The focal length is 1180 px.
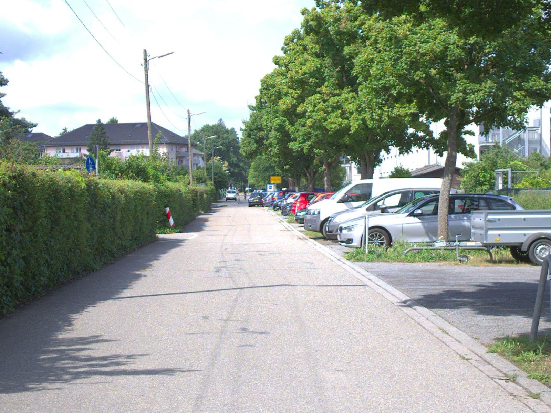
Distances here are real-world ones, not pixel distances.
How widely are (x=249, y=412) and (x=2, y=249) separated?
582 centimetres

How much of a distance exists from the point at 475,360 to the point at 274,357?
1800mm

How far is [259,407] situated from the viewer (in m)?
8.27

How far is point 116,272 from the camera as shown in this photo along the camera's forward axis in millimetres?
21060

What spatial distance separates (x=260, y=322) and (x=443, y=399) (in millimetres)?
4698

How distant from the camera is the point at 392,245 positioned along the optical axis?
27499 mm

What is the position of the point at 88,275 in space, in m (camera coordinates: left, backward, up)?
(3.14, -19.75, -1.15)

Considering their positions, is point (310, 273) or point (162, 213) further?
point (162, 213)

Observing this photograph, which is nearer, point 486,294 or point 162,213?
point 486,294

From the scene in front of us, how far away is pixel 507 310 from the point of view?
14.6 meters

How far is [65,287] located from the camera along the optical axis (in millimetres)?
17168

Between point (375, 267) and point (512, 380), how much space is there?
13.4m

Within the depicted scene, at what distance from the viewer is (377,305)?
1522 centimetres

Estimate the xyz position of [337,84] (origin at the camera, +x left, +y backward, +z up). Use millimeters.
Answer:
(-2016, -38263, 3936)

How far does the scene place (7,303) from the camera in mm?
13523

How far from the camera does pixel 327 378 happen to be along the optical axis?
9471 mm

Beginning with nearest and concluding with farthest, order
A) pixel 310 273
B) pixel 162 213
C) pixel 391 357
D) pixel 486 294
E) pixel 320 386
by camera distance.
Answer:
pixel 320 386 < pixel 391 357 < pixel 486 294 < pixel 310 273 < pixel 162 213

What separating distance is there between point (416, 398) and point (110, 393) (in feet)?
7.37

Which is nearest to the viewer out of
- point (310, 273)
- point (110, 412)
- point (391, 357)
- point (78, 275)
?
point (110, 412)

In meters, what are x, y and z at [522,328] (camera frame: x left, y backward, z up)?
(-2.65, -12.71, -1.30)

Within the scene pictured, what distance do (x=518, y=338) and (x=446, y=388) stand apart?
2715mm

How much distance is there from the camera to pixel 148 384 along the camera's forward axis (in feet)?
29.4

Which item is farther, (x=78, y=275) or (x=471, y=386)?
(x=78, y=275)
